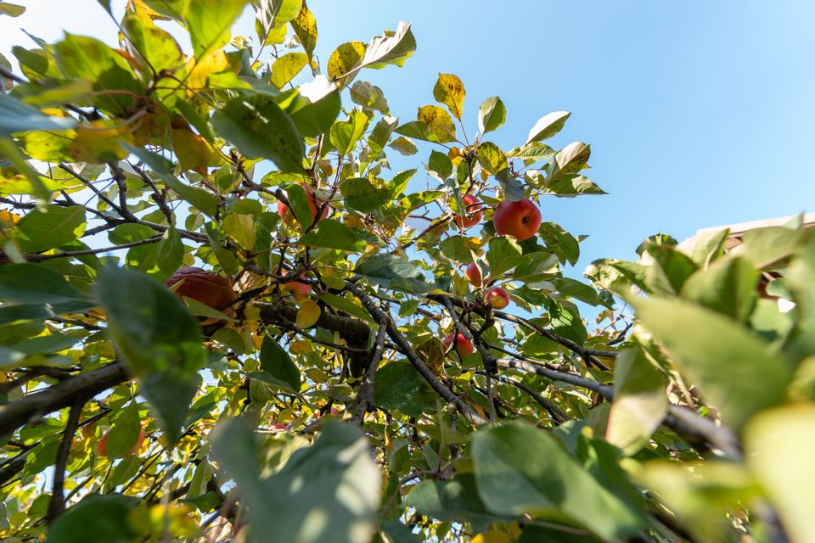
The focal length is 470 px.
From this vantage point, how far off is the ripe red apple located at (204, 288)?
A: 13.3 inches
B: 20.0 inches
B

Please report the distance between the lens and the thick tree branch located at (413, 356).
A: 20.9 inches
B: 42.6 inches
A

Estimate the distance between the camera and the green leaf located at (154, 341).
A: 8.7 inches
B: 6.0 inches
A

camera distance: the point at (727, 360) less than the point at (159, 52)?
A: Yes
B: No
A

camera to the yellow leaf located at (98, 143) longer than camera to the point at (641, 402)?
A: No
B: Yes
B

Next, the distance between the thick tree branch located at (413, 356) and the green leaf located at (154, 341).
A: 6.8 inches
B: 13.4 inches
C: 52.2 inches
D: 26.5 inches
B

